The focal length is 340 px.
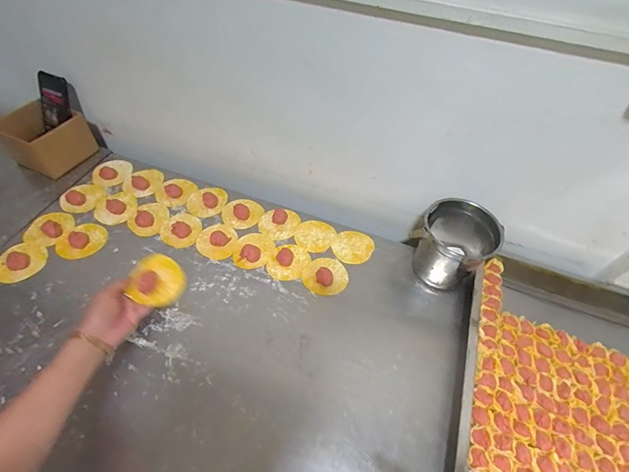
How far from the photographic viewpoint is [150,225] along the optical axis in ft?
2.37

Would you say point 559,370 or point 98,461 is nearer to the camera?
point 98,461

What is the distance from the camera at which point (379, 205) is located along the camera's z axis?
0.75 m

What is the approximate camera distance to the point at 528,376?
0.55 metres

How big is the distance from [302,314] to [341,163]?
303 mm

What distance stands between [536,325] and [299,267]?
0.44 meters

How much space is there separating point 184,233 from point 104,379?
0.29m

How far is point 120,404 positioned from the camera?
51.7cm

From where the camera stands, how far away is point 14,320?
59.1 cm

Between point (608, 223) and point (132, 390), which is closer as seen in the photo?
point (132, 390)

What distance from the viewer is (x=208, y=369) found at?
0.55m

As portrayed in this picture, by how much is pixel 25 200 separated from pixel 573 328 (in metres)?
1.19

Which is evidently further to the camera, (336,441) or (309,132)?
(309,132)

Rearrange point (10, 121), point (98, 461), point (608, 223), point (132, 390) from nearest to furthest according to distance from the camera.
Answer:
point (98, 461) → point (132, 390) → point (608, 223) → point (10, 121)

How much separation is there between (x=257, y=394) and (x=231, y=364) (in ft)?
0.21

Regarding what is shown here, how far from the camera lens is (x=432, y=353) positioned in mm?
595

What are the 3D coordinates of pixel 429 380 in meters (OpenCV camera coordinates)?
(0.191, 0.239, 0.569)

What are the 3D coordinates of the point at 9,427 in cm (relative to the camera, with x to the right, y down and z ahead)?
(-32.6, 20.5, 36.7)

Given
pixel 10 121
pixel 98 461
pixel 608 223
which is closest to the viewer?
pixel 98 461

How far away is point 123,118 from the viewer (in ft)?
2.77

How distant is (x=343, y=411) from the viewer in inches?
21.00

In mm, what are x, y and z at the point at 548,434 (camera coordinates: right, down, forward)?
(342, 290, 502)

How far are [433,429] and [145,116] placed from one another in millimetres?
894
